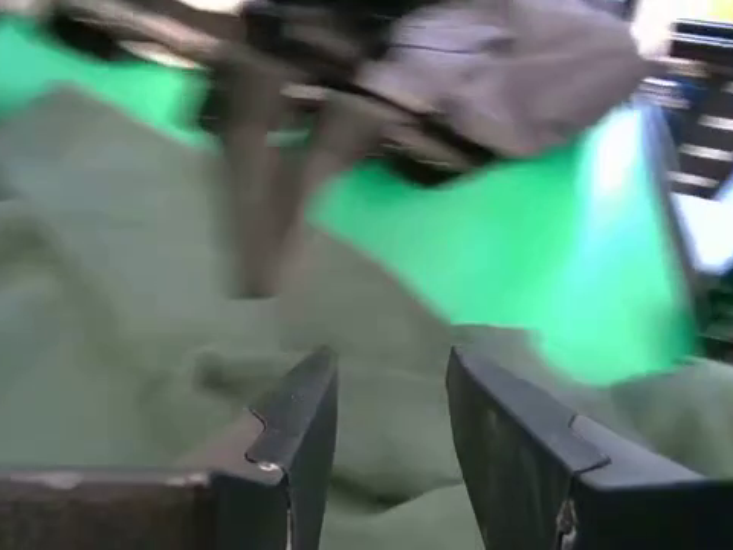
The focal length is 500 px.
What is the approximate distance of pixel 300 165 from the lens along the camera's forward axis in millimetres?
167

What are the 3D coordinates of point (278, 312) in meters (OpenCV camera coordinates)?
(-0.052, 0.022, 0.288)

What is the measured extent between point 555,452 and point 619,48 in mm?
420

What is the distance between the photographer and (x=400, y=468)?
22.4cm

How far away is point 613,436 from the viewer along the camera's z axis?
0.068 metres

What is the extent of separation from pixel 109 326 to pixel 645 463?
0.276 metres

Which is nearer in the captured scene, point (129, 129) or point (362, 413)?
point (362, 413)

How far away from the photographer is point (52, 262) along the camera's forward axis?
303mm

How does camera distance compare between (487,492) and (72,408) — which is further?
(72,408)

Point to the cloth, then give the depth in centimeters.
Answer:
[69, 306], 27.9 centimeters

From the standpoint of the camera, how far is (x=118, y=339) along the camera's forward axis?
10.46 inches

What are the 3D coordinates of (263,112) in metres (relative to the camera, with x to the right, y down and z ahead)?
(-0.034, -0.053, 0.159)

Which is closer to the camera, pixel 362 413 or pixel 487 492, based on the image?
pixel 487 492

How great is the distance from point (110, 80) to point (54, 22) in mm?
357

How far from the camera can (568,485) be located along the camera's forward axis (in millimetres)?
58

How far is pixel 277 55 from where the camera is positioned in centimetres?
15.5

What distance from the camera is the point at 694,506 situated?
4.1cm

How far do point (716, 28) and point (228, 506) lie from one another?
0.767 m
